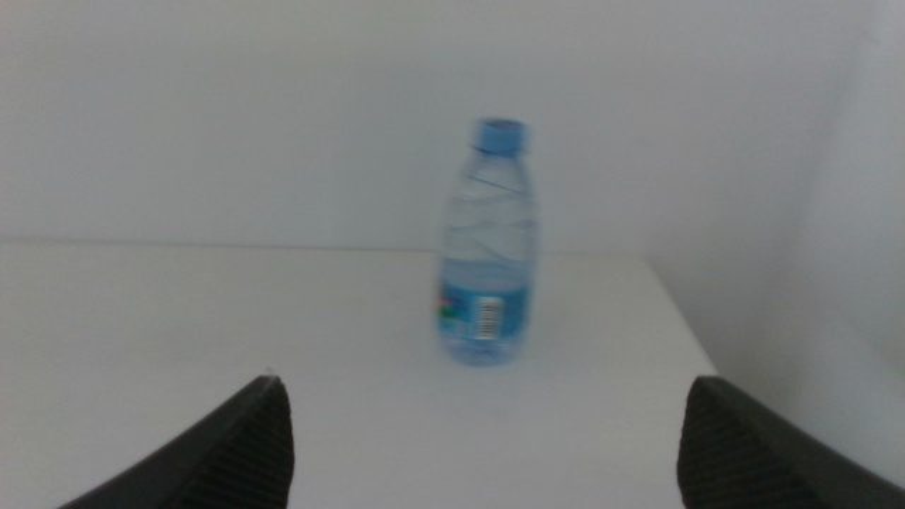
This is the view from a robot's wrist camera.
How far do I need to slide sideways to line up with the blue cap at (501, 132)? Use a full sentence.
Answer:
The horizontal offset in the image from the tool tip to the blue cap at (501, 132) is 2.2 centimeters right.
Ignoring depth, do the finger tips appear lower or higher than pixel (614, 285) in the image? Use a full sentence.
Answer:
The finger tips are lower in the image.
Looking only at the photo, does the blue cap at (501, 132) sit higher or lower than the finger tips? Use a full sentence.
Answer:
In the photo, the blue cap at (501, 132) appears higher than the finger tips.
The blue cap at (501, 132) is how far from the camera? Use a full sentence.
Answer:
The blue cap at (501, 132) appears at a camera distance of 37.6 centimeters.
